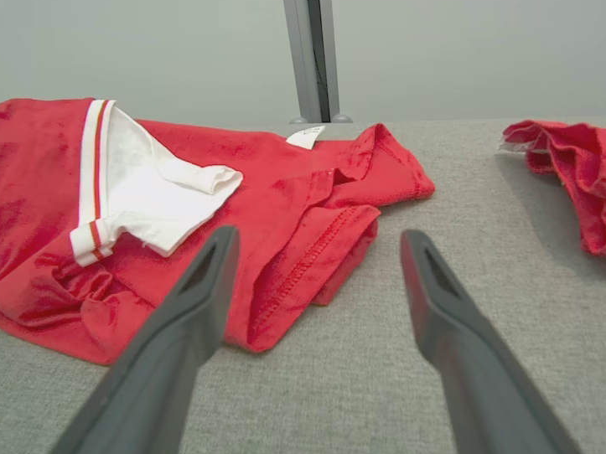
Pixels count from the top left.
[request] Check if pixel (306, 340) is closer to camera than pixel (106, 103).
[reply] Yes.
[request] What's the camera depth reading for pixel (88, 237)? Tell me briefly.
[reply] 23.3 cm from the camera.
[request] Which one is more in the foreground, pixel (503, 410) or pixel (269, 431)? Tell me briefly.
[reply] Looks like pixel (503, 410).
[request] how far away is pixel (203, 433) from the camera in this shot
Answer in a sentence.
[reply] Its depth is about 17.1 cm.
